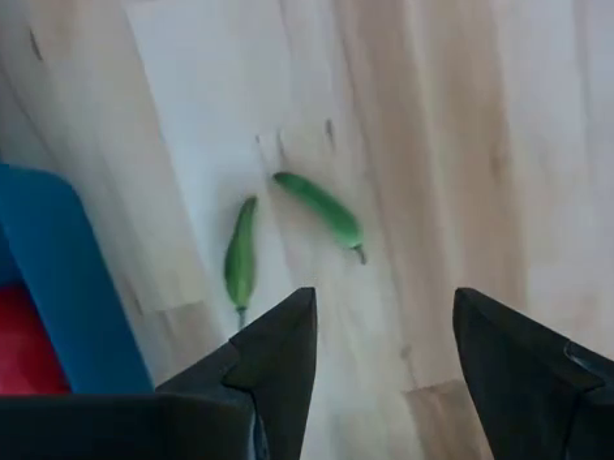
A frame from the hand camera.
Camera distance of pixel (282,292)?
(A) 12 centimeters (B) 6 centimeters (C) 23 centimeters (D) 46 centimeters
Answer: (C) 23 centimeters
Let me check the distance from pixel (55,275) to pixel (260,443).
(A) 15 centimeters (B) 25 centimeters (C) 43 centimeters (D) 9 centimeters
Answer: (A) 15 centimeters
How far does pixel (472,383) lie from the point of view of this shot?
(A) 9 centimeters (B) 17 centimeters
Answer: (A) 9 centimeters
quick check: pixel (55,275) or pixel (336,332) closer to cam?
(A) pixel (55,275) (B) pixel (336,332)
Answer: (A) pixel (55,275)
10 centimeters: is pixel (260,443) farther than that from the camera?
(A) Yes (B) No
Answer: (B) No
